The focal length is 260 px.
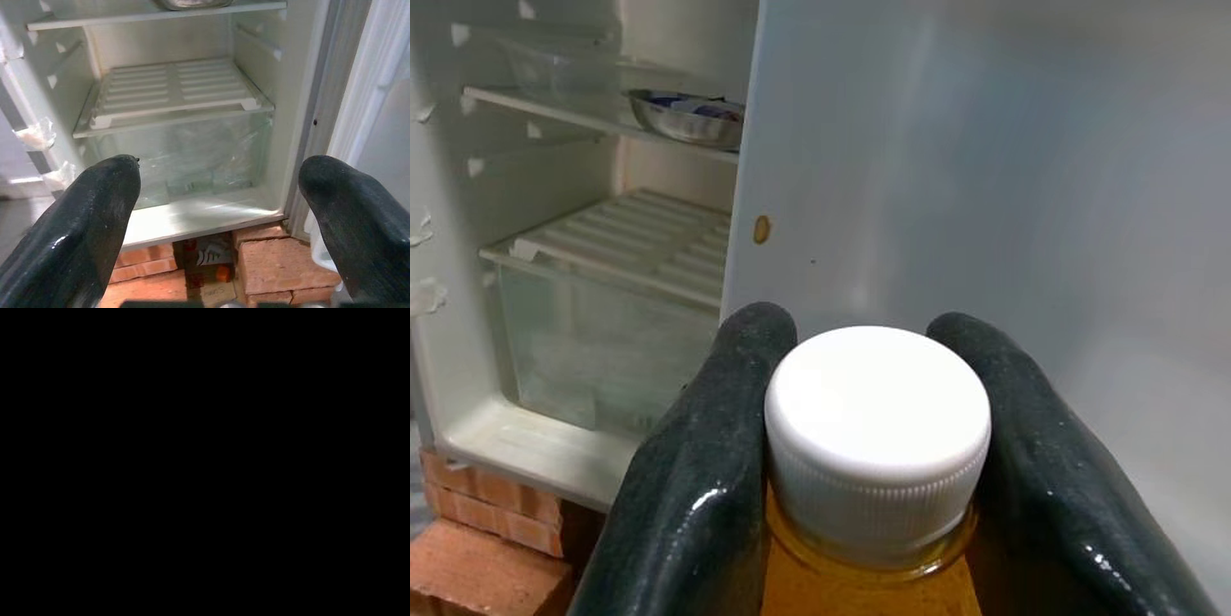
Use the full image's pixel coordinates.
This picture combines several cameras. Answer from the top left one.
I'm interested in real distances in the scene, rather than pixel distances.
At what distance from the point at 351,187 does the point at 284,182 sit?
0.487 metres

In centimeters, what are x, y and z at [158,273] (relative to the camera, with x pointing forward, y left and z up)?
(67.4, 12.3, -30.7)

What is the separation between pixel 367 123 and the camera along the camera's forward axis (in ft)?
0.950

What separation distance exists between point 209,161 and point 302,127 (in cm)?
21.7

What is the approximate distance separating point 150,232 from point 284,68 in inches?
16.65

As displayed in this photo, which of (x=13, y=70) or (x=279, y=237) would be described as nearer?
(x=13, y=70)

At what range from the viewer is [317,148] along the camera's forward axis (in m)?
0.411

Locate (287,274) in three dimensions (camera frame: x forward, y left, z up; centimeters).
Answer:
(55.2, -16.9, -25.6)

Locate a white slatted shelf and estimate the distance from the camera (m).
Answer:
(173,89), 0.535 m

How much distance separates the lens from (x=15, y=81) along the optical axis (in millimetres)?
320

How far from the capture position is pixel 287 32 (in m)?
0.424

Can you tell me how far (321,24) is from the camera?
1.143 feet

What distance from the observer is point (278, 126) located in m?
0.519

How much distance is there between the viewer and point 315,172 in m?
0.091

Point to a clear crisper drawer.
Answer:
(185, 154)

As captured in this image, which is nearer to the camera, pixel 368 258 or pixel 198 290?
pixel 368 258

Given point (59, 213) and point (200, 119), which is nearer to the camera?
point (59, 213)

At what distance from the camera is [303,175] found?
3.91 inches

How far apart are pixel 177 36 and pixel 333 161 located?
638mm
